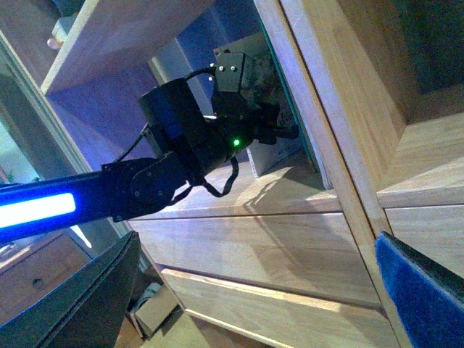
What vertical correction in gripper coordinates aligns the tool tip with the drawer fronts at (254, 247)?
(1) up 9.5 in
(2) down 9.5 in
(2) down 9.5 in

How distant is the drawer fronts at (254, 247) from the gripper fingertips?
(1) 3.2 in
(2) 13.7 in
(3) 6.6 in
(2) 13.7 in

